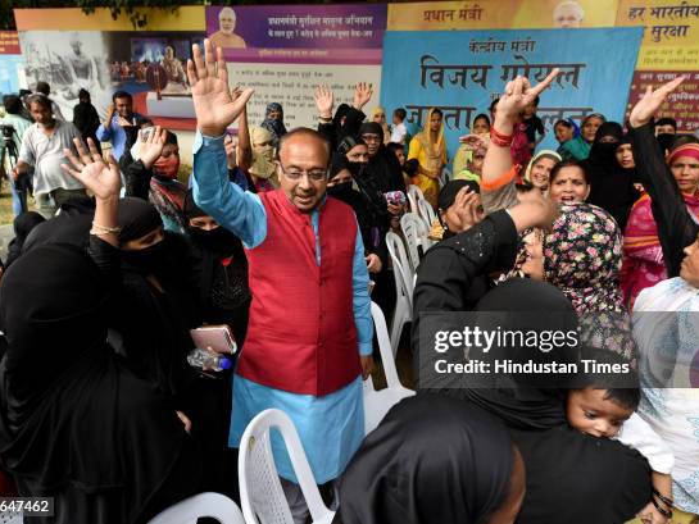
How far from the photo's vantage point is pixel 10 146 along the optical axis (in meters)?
6.09

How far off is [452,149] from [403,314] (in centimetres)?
508

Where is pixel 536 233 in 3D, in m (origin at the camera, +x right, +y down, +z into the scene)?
(0.67, -0.10, 1.71)

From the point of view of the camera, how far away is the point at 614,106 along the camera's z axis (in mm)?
6474

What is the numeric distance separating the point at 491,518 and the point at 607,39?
23.5 ft

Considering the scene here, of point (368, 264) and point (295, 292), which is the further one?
point (368, 264)

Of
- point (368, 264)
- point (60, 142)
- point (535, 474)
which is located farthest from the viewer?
point (60, 142)

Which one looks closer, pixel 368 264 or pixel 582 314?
pixel 582 314

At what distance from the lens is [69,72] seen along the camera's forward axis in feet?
33.4

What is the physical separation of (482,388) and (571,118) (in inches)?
255

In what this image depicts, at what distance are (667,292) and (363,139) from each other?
117 inches

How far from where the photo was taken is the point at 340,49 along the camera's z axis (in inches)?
309

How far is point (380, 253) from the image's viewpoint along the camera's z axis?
10.8 ft

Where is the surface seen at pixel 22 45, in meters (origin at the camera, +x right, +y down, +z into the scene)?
(-7.22, -4.79, 10.56)

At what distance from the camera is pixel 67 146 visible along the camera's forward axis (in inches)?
179

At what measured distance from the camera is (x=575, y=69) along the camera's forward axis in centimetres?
656

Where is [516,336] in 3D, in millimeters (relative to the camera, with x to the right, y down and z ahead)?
(446, 199, 1281)

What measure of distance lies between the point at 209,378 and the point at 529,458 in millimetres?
1312

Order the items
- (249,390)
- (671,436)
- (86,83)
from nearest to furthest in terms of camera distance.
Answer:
(671,436) < (249,390) < (86,83)

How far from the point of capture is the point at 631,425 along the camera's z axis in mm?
1365

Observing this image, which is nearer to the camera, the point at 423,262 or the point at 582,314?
the point at 423,262

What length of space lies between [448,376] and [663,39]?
6802mm

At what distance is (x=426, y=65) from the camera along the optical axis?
7.33 m
